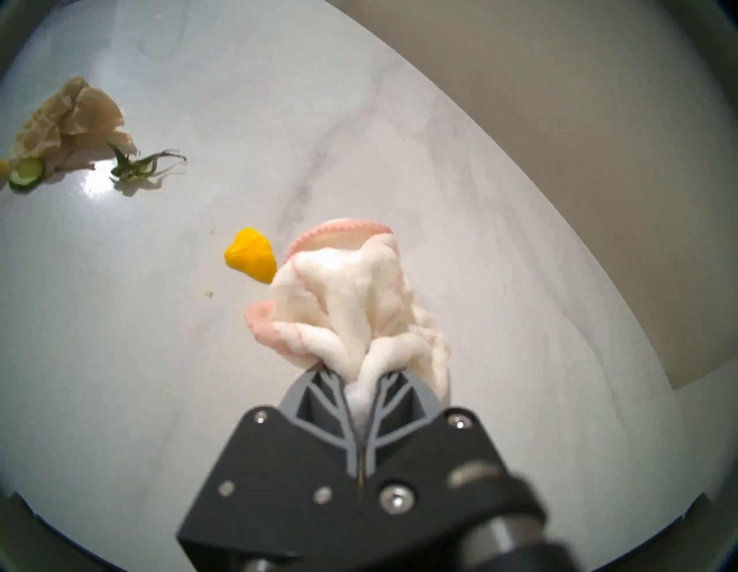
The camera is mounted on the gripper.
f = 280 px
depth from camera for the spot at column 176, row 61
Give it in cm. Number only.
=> 23.2
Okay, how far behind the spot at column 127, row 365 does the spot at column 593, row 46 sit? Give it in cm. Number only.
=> 36.1
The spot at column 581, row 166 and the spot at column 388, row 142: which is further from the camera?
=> spot at column 581, row 166
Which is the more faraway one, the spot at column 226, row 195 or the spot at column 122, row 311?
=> spot at column 226, row 195
